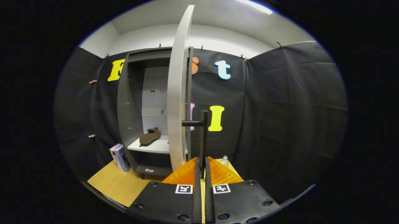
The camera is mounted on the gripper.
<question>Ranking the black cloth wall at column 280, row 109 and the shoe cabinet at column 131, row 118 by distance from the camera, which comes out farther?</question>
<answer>the black cloth wall</answer>
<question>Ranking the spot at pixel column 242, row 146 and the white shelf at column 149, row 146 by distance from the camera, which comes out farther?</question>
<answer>the spot at pixel column 242, row 146</answer>
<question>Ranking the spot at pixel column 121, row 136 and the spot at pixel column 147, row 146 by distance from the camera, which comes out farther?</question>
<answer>the spot at pixel column 147, row 146</answer>
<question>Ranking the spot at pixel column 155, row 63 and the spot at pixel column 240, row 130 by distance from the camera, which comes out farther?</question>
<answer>the spot at pixel column 240, row 130</answer>
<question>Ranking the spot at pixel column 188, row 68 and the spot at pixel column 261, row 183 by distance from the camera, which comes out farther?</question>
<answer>the spot at pixel column 261, row 183</answer>
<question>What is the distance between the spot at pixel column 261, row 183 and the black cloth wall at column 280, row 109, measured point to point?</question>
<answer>~35.5 inches</answer>
